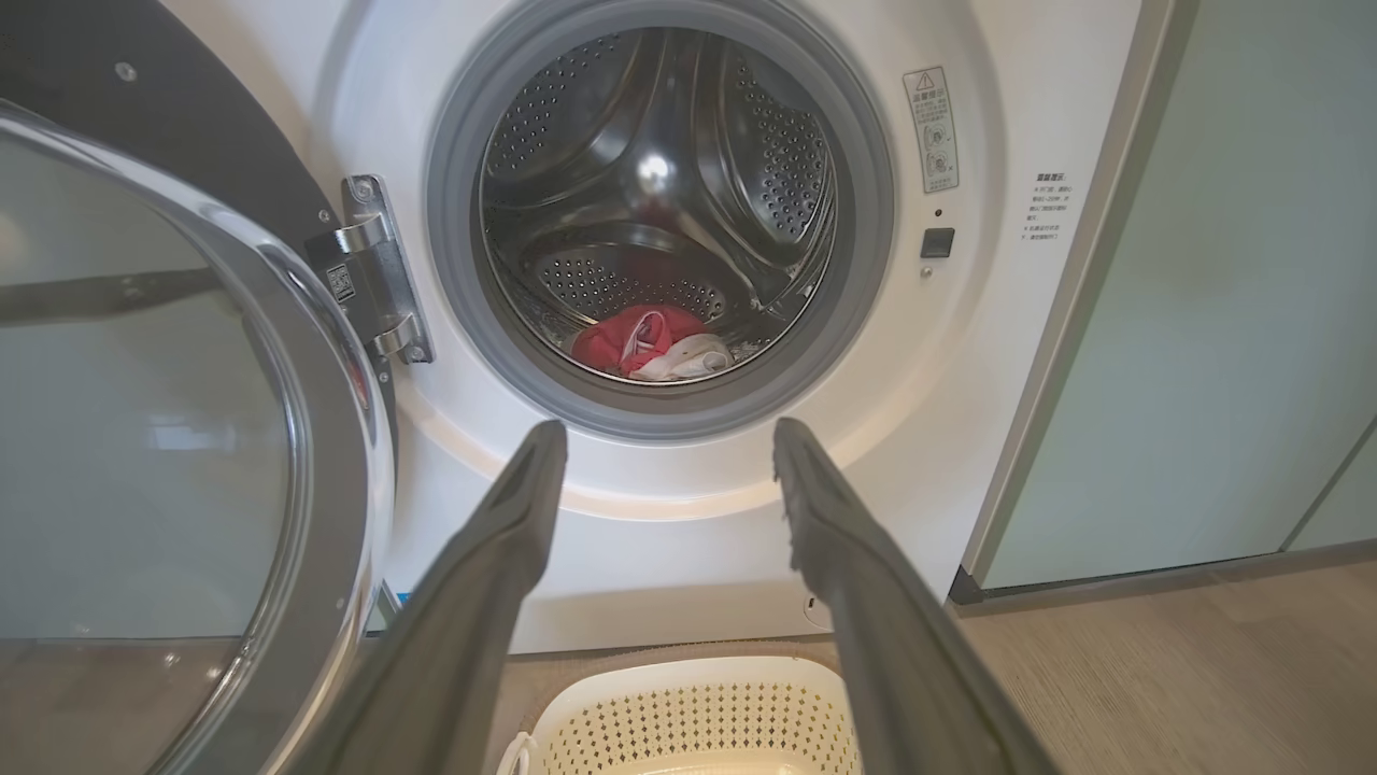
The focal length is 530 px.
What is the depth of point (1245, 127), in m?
0.347
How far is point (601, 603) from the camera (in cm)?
56.5
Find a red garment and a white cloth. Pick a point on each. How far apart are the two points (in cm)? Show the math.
Red garment: pixel (633, 337), depth ≈ 47.5 cm
White cloth: pixel (700, 356), depth ≈ 48.2 cm
Difference in the image plane ≈ 6.3 cm
Depth difference = 48.2 − 47.5 = 0.7 cm
Distance = √(difference in the image plane² + depth difference²) = √(6.3² + 0.7²) = 6.3 cm
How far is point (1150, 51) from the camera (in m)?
0.317
